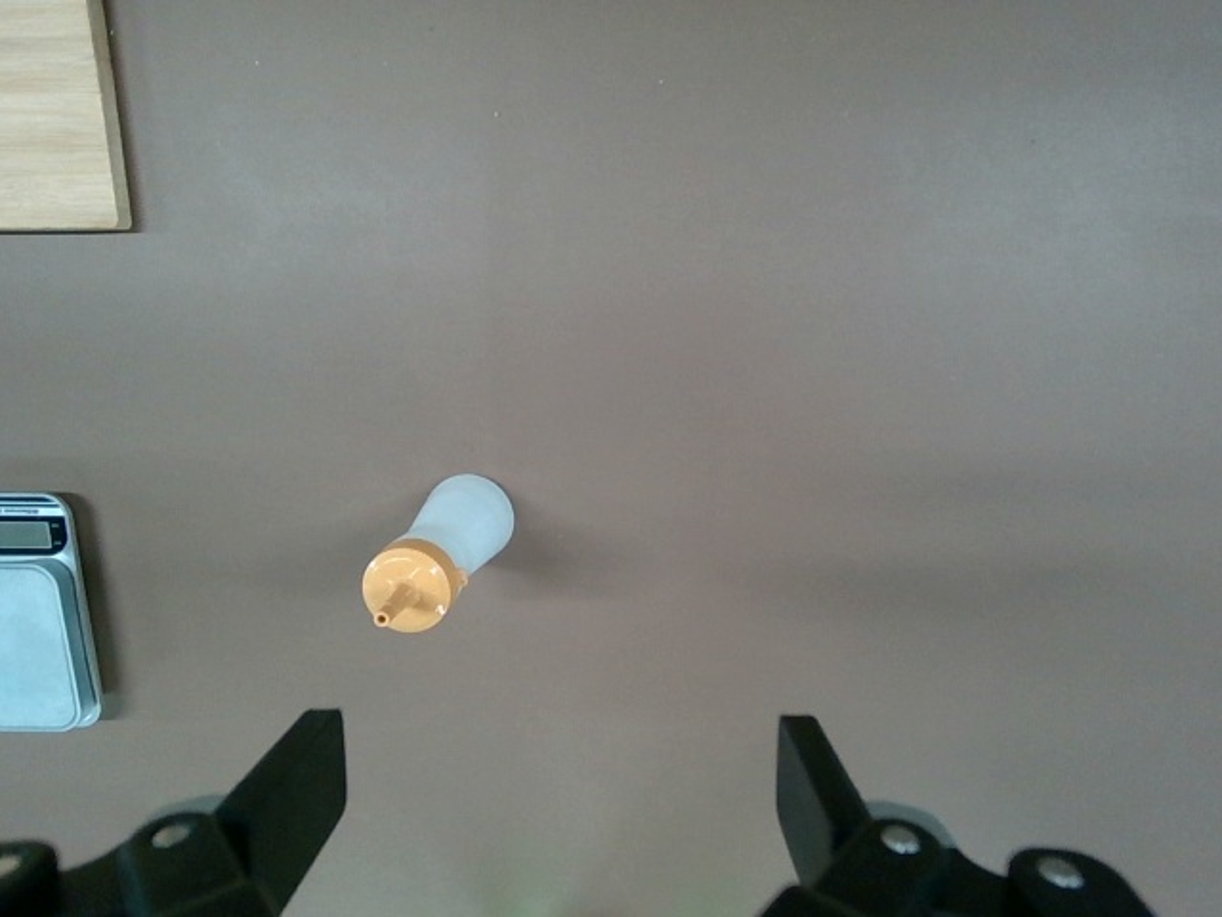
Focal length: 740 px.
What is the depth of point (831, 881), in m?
0.096
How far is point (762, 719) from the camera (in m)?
0.609
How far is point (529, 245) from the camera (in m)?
0.537
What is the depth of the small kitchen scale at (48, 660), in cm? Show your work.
True size ≈ 19.7 cm
Opposite edges: (50, 495), (50, 730)
Size in the image = 730 - 495 = 235 px
Distance from the camera = focal length * true size / size in the image = 740 * 19.7 / 235 = 62.0 cm
